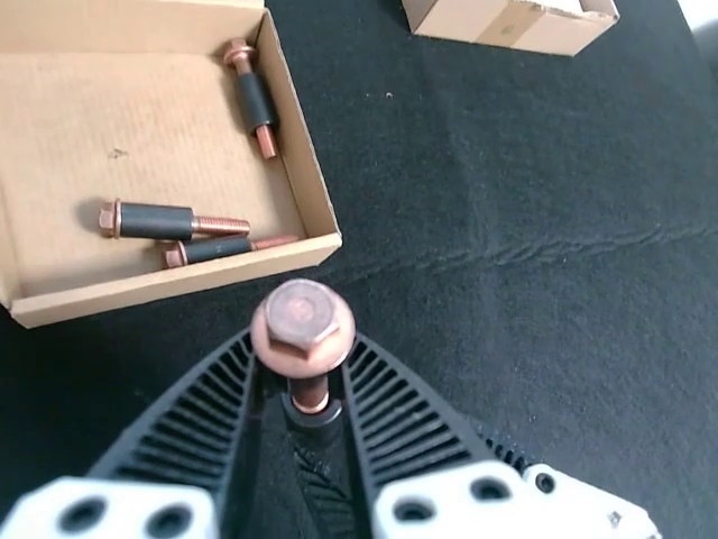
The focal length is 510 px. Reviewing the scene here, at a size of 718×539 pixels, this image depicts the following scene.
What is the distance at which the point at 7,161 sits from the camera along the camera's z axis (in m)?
0.266

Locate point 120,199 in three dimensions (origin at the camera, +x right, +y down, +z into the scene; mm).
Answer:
(-130, -37, 277)

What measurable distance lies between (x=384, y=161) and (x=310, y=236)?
9.0 centimetres

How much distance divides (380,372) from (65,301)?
0.584 feet

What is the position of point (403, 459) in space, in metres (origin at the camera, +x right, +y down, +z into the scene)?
(0.007, 0.032, 0.085)

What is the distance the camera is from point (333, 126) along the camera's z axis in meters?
0.359

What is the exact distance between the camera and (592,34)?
0.481m

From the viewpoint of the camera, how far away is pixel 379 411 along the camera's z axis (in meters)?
0.095

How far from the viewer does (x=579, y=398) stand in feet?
1.067

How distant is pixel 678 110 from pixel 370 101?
369mm

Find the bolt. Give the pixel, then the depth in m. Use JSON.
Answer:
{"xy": [304, 323], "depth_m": 0.102}

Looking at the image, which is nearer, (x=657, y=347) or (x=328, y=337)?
(x=328, y=337)

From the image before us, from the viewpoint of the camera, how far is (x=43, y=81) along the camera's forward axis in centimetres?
29.0

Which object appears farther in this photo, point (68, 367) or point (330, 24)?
point (330, 24)

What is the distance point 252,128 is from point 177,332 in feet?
0.449

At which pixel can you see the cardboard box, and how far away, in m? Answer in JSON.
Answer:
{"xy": [147, 125], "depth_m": 0.303}

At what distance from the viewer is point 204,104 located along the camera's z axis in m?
0.323

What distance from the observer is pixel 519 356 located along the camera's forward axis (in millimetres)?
324

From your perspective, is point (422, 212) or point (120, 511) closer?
point (120, 511)
